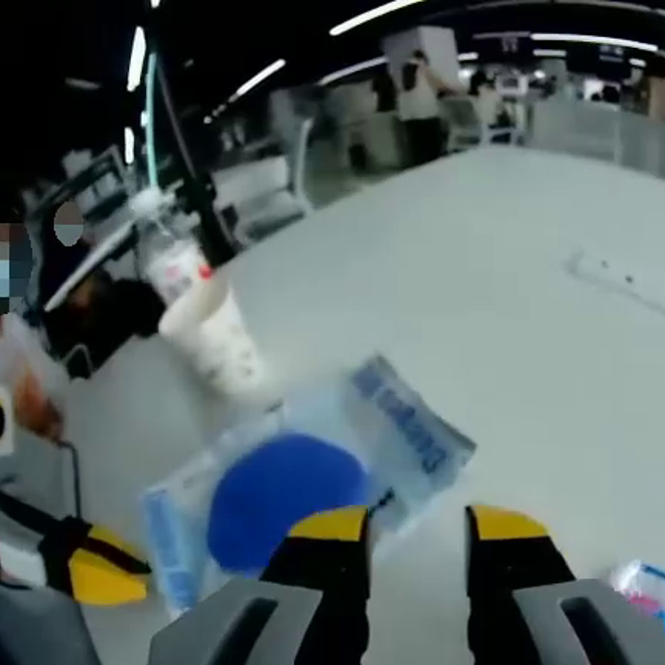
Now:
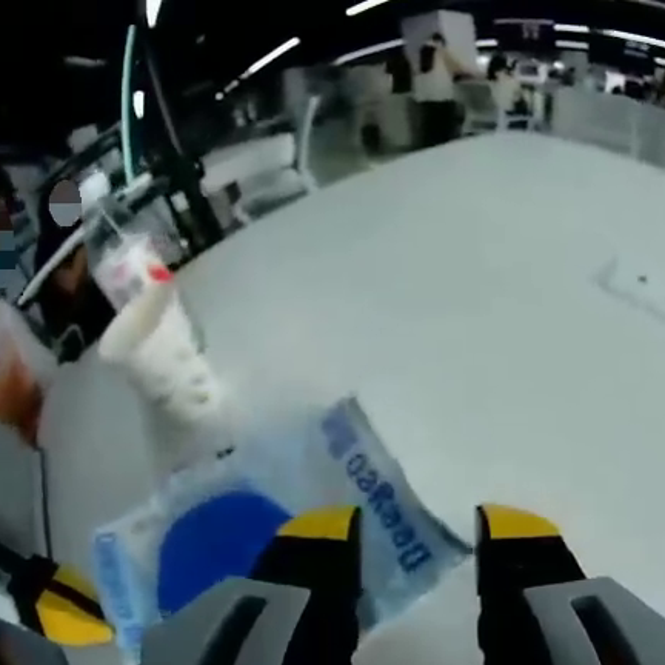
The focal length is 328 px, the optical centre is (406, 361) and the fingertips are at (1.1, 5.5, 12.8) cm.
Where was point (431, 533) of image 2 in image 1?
[448, 438]
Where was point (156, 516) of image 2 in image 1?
[208, 468]
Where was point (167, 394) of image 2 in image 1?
[220, 365]
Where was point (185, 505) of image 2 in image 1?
[237, 454]
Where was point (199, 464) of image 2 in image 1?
[249, 419]
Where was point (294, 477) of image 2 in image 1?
[334, 420]
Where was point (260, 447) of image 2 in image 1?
[304, 399]
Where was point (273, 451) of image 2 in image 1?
[315, 402]
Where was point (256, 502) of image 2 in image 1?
[304, 442]
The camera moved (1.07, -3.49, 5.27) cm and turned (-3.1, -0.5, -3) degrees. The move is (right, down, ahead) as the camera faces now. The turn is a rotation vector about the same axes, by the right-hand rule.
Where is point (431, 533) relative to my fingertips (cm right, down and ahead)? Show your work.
In image 1: (448, 438)
Lens distortion: too large to triangulate
Depth ≈ 11.1 cm
Right of the camera ≈ 0.9 cm
Down from the camera ≈ 6.5 cm
Offset = (right, down, depth) - fingertips = (0.9, 6.5, 11.1) - (1.1, 5.5, 12.8) = (-0.2, 1.0, -1.7) cm
Between the fingers? yes
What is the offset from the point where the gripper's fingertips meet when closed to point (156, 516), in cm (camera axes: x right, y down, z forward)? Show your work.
In image 1: (208, 468)
Lens distortion: too large to triangulate
Depth ≈ 13.5 cm
Right of the camera ≈ -14.9 cm
Down from the camera ≈ 9.2 cm
Offset = (right, down, depth) - fingertips = (-14.9, 9.2, 13.5) - (1.1, 5.5, 12.8) = (-16.0, 3.7, 0.7) cm
Between the fingers? no
